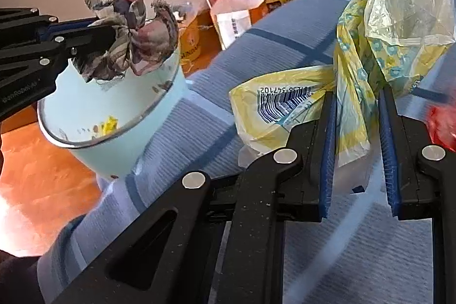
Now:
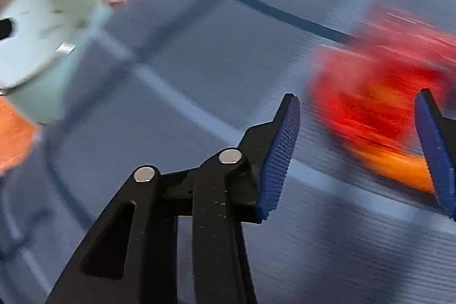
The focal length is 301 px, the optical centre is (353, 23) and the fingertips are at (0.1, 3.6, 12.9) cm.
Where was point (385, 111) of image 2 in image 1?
out of view
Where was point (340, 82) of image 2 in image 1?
[445, 134]
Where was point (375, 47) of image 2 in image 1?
out of view
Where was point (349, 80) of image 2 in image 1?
[450, 131]
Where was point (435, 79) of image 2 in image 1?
out of view
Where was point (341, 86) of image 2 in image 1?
[446, 137]
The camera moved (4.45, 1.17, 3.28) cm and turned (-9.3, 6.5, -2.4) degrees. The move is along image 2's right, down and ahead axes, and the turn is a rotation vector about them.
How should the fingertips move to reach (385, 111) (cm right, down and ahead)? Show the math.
Match in image 1: out of view, so can't triangulate
Depth by eye ≈ 16.2 cm
Right of the camera ≈ 1.8 cm
Down from the camera ≈ 4.9 cm
From the fingertips = (right, down, depth) − fingertips = (1.8, 4.9, 16.2) − (0.1, 3.6, 12.9) = (1.7, 1.3, 3.3) cm
Between the fingers? no
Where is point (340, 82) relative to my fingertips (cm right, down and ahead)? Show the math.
Match in image 1: (445, 134)
Lens distortion: too large to triangulate
Depth by eye ≈ 17.2 cm
Right of the camera = (x − centre x) × depth / focal length = (340 − 353) × 17.2 / 301 = -0.7 cm
Down from the camera = (y − centre y) × depth / focal length = (82 − 23) × 17.2 / 301 = 3.4 cm
From the fingertips = (right, down, depth) − fingertips = (-0.7, 3.4, 17.2) − (0.1, 3.6, 12.9) = (-0.8, -0.2, 4.3) cm
Between the fingers? no
